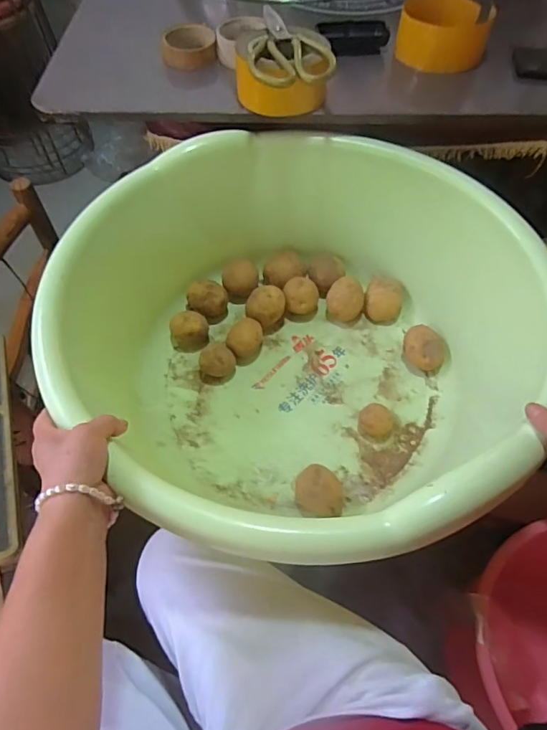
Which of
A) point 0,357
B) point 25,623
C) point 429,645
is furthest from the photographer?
point 429,645

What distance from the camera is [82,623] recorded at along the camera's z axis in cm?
31.7

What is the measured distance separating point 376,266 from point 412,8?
0.375 m

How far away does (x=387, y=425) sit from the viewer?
2.060 feet

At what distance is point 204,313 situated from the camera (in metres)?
0.743

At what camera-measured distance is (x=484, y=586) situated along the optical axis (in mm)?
627

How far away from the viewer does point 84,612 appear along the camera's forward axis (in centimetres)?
32.2

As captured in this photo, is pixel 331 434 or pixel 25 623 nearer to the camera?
pixel 25 623

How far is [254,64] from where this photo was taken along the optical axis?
0.587 m

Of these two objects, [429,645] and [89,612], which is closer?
[89,612]

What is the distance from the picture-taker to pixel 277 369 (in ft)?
2.327

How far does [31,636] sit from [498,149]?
2.854ft

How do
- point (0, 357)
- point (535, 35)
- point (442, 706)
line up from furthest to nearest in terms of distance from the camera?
point (535, 35) → point (0, 357) → point (442, 706)

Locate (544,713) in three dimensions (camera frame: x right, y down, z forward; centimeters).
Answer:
(45.6, 58.6, 79.3)

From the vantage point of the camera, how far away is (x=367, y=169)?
2.290 ft

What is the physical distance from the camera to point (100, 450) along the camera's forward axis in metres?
0.396

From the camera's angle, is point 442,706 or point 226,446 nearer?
point 442,706

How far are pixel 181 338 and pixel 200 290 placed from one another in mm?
84

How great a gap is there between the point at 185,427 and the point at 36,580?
0.349m

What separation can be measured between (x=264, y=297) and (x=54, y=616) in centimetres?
50.5

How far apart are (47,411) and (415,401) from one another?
18.97 inches

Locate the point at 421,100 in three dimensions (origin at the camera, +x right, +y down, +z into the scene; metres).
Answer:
(0.250, -0.447, 0.798)

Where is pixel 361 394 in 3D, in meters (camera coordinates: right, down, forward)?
(0.129, 0.042, 0.693)
